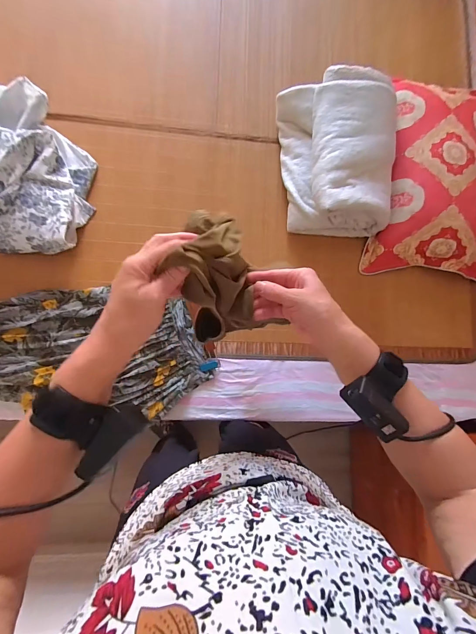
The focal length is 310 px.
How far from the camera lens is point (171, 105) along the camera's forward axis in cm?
100.1

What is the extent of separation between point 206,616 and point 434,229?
1067 mm

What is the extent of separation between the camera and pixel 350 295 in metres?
1.021

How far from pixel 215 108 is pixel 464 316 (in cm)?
109.8

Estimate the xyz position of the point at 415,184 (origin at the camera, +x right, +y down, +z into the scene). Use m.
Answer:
(0.529, -0.395, 0.915)

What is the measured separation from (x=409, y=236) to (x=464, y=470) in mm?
806

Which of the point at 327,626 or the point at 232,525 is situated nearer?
the point at 327,626

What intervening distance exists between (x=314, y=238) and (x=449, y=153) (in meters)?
0.458

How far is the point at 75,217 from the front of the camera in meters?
0.884

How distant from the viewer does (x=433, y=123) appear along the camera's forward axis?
943 mm

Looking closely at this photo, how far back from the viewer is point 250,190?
1.005 m

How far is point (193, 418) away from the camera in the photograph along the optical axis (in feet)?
2.943

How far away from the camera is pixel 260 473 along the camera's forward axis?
402mm

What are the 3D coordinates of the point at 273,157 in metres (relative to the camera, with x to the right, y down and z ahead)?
(0.119, -0.529, 1.018)

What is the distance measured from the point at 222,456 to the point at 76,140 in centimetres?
101.0

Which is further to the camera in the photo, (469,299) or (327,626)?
(469,299)

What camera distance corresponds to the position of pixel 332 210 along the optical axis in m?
0.866

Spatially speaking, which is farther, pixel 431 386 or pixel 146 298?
pixel 431 386

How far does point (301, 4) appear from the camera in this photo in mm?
1074

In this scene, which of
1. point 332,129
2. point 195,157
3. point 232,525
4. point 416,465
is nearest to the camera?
point 232,525

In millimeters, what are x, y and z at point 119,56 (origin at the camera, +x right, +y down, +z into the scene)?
(-392, -860, 1012)

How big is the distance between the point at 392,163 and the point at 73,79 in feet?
3.395

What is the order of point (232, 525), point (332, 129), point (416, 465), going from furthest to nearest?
point (332, 129) → point (416, 465) → point (232, 525)
